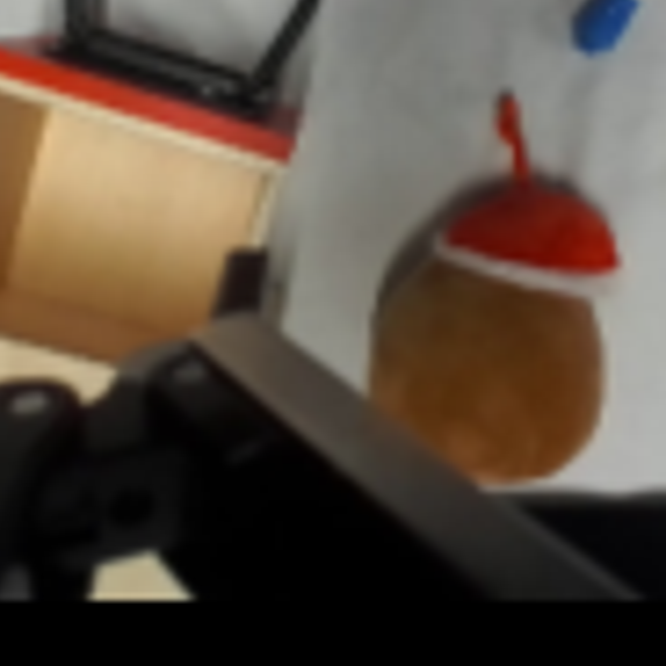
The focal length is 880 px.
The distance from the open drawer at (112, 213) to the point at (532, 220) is 187 mm.
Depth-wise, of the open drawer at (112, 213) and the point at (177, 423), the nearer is the point at (177, 423).
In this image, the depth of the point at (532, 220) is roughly 368 mm.
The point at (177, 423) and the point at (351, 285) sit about 317 mm from each other.
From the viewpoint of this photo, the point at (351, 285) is 422 mm away.
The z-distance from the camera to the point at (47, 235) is 403 mm.
